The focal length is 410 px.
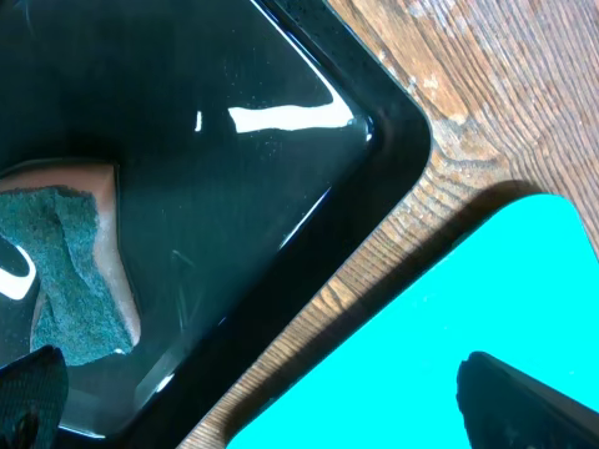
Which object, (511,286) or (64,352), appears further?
(511,286)

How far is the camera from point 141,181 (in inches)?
7.52

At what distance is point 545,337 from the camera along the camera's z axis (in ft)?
1.147

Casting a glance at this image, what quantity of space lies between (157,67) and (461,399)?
168 mm

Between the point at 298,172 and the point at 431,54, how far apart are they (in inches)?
3.66

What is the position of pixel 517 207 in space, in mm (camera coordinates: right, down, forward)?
(138, -11, 271)

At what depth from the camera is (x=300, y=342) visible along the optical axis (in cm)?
27.1

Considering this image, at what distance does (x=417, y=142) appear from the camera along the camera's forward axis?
193 mm

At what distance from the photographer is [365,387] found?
30.4 cm

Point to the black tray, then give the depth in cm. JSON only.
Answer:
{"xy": [175, 162], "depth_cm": 19.3}

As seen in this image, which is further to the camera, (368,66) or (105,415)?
(105,415)

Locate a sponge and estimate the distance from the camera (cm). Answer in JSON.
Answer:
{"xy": [68, 270], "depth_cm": 16.7}

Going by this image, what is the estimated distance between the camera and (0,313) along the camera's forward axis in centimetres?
19.2

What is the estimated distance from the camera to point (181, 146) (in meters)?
0.191

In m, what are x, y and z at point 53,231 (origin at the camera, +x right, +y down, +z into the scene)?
(-0.101, 0.003, 0.157)

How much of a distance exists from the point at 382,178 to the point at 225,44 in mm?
99

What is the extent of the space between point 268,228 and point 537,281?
0.217m

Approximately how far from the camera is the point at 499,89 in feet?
0.793

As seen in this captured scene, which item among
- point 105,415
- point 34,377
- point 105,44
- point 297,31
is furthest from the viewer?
point 105,415
